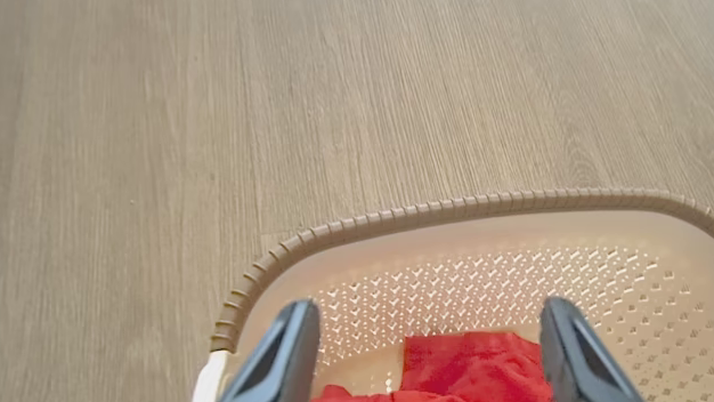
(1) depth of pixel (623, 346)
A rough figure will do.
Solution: It's about 14 in away.
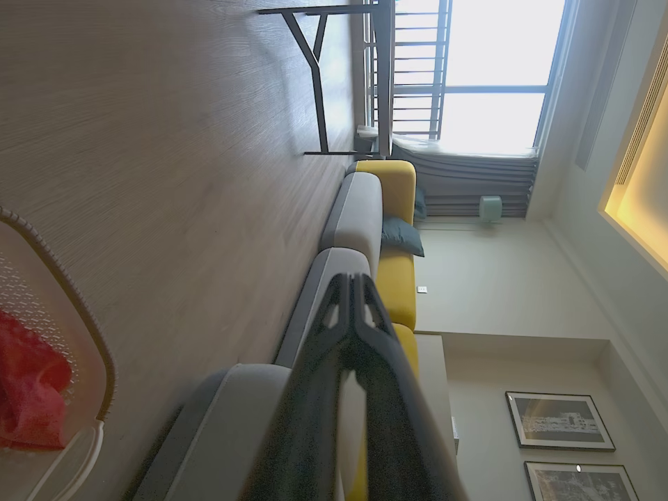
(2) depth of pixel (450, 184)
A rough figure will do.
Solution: It's about 143 in away.
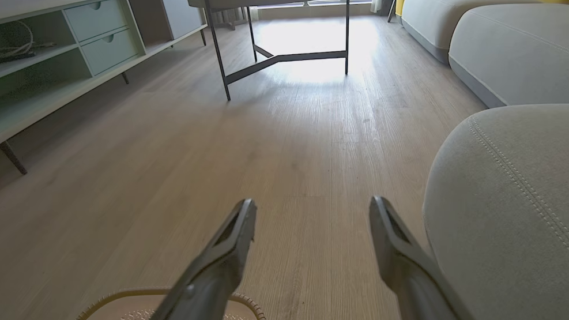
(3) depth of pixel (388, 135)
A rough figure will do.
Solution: It's about 40 in away.
